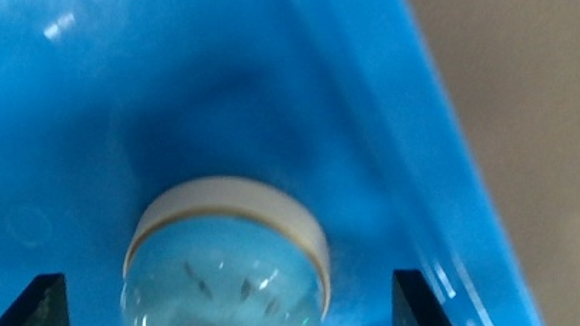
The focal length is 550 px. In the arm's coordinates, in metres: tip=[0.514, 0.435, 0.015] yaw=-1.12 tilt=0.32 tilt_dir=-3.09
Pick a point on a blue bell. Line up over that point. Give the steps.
Blue bell: at (222, 286)
Spot straight below the gripper: (229, 282)
Gap right in the image ≈ 0.002 m
Gap up in the image ≈ 0.013 m
Image right, in the arm's axes = (cos(yaw), sin(yaw)) = (cos(-1.12), sin(-1.12)) = (0.436, -0.900)
Image up, in the arm's axes = (-sin(yaw), cos(yaw)) = (0.900, 0.436)
Move = gap right × image right + gap up × image up = 0.002 × (0.436, -0.900) + 0.013 × (0.900, 0.436) = (0.013, 0.004) m
New position = tip + move = (0.514, 0.435) + (0.013, 0.004) = (0.527, 0.439) m
Distance to move = √(0.013² + 0.004²) = 0.014 m
Lined up to begin with (within 0.02 m)? 0.014 < 0.02, so yes
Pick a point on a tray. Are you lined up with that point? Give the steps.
Tray: at (20, 95)
Spot straight below the gripper: (229, 282)
Gap right in the image ≈ -0.062 m
Gap up in the image ≈ 0.052 m
Image right, in the arm's axes = (cos(yaw), sin(yaw)) = (cos(-1.12), sin(-1.12)) = (0.436, -0.900)
Image up, in the arm's axes = (-sin(yaw), cos(yaw)) = (0.900, 0.436)
Move = gap right × image right + gap up × image up = -0.062 × (0.436, -0.900) + 0.052 × (0.900, 0.436) = (0.020, 0.078) m
New position = tip + move = (0.514, 0.435) + (0.020, 0.078) = (0.534, 0.513) m
Distance to move = √(0.020² + 0.078²) = 0.081 m
Lined up (within 0.02 m)? 0.081 ≥ 0.02, so no
